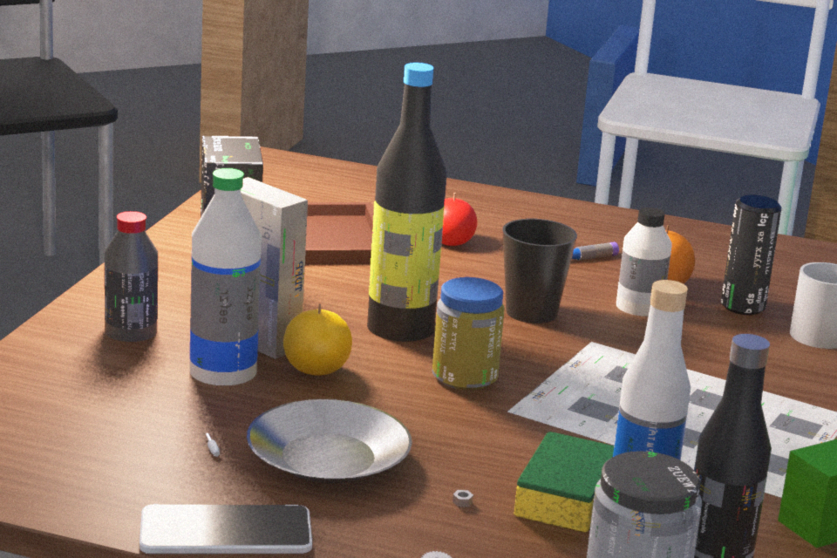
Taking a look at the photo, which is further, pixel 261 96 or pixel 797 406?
pixel 261 96

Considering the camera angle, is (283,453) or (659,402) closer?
(659,402)

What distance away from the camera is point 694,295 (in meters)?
2.068

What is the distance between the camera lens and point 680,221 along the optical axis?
7.539 ft

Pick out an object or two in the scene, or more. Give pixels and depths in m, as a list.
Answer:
- phone [225,529]: 1.492 m

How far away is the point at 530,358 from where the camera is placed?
1.872m

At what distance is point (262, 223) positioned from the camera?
178.5 centimetres

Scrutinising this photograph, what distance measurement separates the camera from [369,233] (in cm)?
217.4

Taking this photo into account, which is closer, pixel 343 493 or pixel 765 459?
pixel 765 459

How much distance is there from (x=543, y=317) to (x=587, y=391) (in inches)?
6.72

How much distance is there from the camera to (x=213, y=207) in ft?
5.615

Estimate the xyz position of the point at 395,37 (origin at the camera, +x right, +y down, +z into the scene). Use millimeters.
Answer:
(-77, -802, 5725)

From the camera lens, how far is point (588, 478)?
1.560m

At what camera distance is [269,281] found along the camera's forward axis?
1801 mm

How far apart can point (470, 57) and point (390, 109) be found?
0.685 m

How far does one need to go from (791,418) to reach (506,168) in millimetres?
2936

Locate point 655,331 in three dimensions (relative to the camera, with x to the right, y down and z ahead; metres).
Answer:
(0.205, 0.046, 1.487)

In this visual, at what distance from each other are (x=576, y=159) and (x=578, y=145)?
0.134 meters
